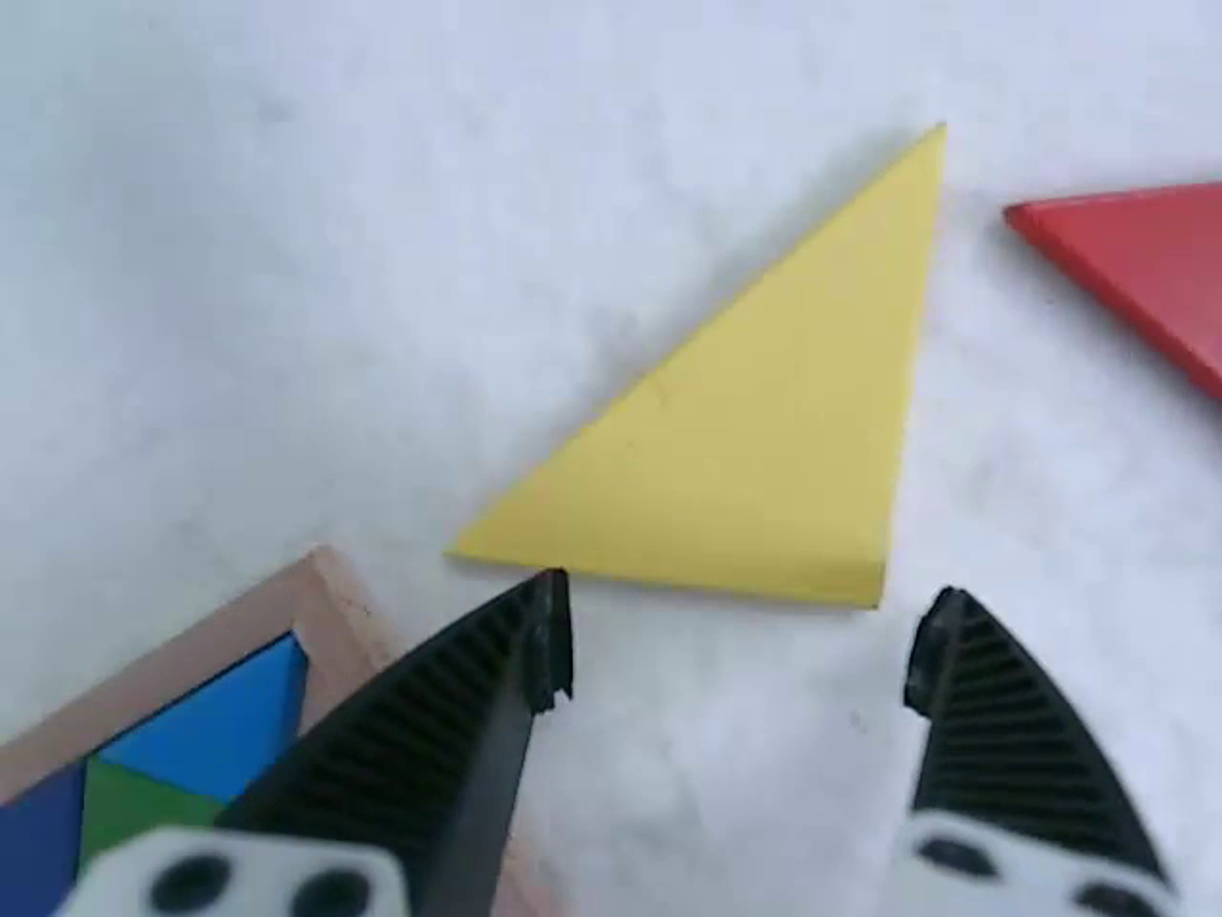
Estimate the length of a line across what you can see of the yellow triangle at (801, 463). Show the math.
Physical span ≈ 4.7 cm
Edge pixels: (691, 334), (887, 564)
Apparent span = √((887 − 691)² + (564 − 334)²) = 302 px
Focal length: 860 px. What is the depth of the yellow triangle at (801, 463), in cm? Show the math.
Distance = focal length × physical span / apparent span = 860 × 4.7 / 302 = 13.4 cm
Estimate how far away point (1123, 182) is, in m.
0.12
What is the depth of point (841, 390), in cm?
13.2
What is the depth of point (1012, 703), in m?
0.10
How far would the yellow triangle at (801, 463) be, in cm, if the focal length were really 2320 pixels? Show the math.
Distance = focal length × physical span / apparent span = 2320 × 4.7 / 302 = 36.1 cm
